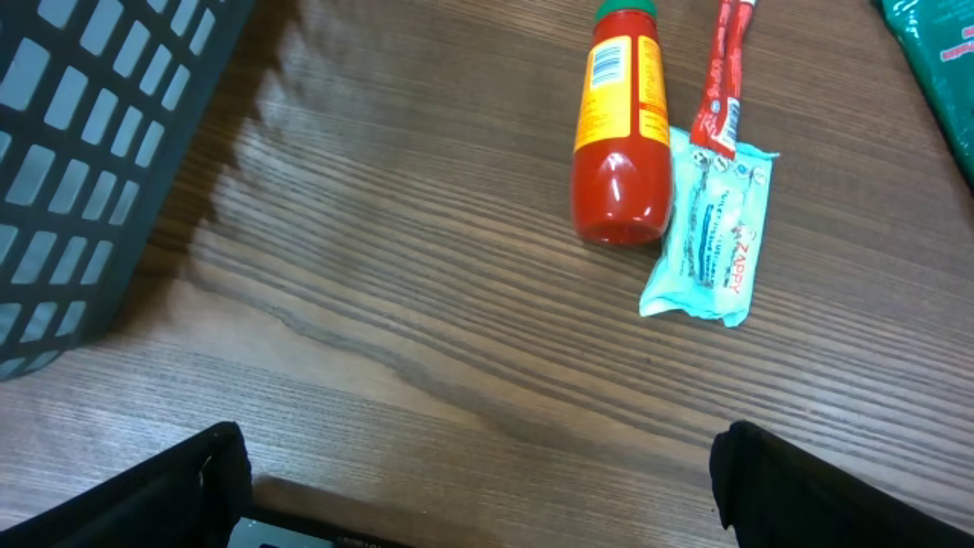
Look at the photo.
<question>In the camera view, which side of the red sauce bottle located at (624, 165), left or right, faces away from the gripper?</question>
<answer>Right.</answer>
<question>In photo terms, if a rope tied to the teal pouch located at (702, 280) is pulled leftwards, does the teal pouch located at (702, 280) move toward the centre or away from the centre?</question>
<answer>Toward the centre.</answer>
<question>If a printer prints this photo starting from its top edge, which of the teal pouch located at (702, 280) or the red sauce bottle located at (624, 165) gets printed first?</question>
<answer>The red sauce bottle.</answer>
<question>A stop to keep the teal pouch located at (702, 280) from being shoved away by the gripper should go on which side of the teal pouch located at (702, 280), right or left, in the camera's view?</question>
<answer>Right.</answer>
